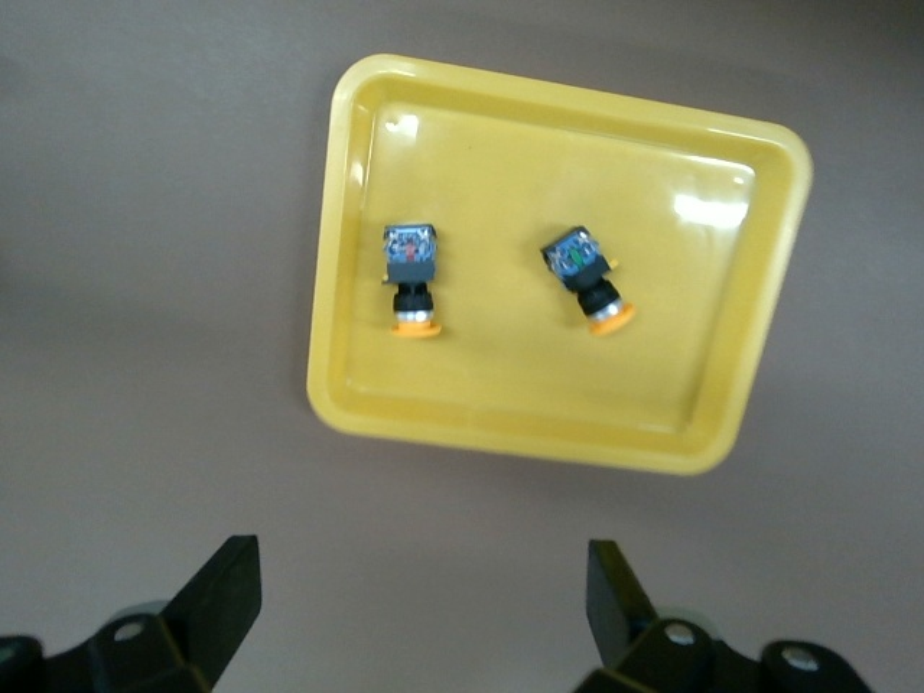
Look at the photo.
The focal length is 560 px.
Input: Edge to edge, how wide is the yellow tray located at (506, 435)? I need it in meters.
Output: 0.337 m.
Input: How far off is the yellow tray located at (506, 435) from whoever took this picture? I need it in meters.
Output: 0.439 m.
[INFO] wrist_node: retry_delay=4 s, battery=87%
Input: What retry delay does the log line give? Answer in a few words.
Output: 4 s
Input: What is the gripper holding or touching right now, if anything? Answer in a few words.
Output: Nothing, it's empty
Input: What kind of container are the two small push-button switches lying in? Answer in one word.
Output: Tray
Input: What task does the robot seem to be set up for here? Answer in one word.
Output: Picking
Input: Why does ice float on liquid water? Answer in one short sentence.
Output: Ice floats because it is less dense than liquid water.
